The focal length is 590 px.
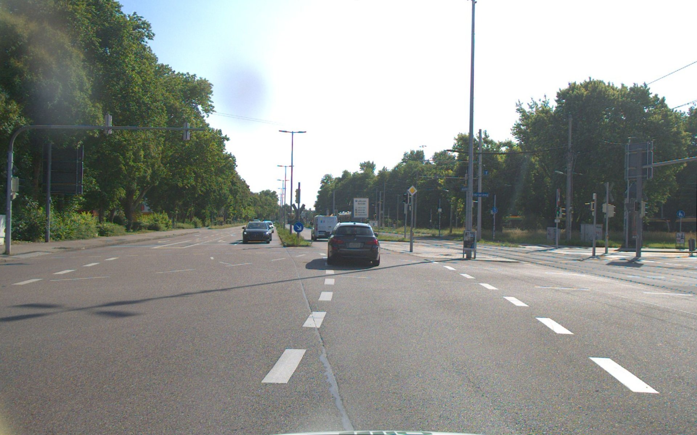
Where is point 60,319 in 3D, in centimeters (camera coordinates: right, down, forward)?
(-457, 157, 911)

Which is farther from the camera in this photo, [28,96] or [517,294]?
[28,96]

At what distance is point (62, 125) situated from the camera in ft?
95.4

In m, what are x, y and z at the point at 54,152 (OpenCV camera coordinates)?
(-17.32, -3.39, 33.94)

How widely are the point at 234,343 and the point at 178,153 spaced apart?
66699 mm

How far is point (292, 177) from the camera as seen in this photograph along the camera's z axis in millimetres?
49719

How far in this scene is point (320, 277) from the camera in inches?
650

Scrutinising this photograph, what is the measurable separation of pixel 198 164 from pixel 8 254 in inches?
1863

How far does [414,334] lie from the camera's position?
27.3 feet

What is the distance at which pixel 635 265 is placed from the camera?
27.3 m

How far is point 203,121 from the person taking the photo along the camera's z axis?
70.6 metres

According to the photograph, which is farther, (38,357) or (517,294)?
(517,294)

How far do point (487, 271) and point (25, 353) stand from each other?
16426 mm

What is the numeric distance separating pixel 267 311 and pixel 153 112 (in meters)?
29.9

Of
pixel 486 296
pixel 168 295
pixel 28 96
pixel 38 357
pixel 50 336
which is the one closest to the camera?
pixel 38 357

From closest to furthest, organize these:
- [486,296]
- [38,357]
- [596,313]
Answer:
[38,357] → [596,313] → [486,296]

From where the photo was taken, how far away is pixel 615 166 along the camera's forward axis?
66469 mm

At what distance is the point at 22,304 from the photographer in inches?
429

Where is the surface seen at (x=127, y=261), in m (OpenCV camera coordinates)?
(-8.76, 1.76, 22.72)

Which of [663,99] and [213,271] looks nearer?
[213,271]

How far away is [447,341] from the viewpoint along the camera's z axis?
7.85m

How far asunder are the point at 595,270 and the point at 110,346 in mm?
21114

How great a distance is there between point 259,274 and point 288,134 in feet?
110
